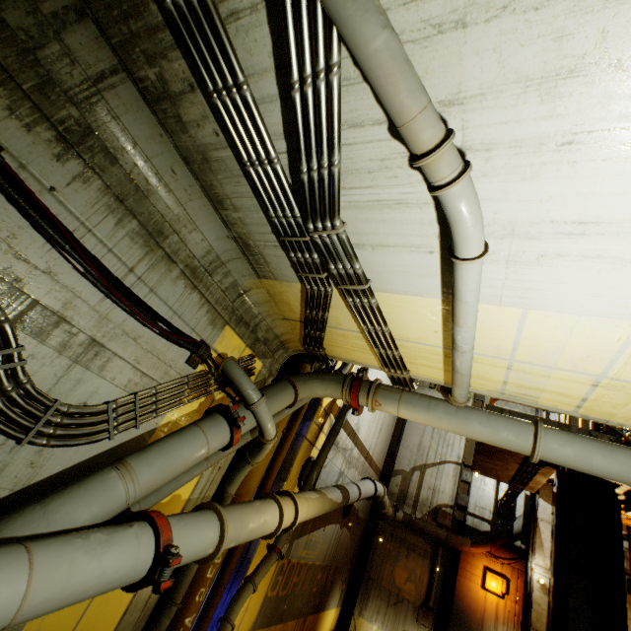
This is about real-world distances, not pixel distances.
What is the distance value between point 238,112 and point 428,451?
656 inches

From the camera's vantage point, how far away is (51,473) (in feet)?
10.6

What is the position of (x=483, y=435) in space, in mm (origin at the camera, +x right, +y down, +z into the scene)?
(2608, 1858, 4895)

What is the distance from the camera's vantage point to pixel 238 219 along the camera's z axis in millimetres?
3963

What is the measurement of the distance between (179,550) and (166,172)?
4.12m

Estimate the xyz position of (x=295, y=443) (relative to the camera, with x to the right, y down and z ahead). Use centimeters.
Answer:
(-51, 322, 796)

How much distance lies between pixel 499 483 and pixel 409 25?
55.5 ft

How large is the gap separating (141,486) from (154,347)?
1.57 metres

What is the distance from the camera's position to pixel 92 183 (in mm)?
3168

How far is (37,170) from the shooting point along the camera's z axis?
110 inches

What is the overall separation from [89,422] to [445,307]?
4.15 meters

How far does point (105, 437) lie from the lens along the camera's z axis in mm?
3559

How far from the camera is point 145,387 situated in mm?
3992

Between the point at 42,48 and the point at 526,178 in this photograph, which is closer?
the point at 526,178

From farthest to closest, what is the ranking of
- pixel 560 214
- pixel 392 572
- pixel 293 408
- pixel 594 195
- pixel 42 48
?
pixel 392 572 > pixel 293 408 > pixel 42 48 > pixel 560 214 > pixel 594 195

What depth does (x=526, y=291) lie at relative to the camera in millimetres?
3039

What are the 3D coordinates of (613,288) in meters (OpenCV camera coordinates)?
(2.51, -0.23, 2.65)

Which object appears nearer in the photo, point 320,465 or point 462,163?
point 462,163

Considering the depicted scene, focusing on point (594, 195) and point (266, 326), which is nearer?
point (594, 195)

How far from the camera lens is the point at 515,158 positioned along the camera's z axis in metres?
2.18

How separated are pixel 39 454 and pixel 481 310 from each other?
4.79m

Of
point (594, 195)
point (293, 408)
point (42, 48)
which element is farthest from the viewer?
point (293, 408)

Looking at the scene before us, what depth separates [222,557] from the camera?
542 centimetres
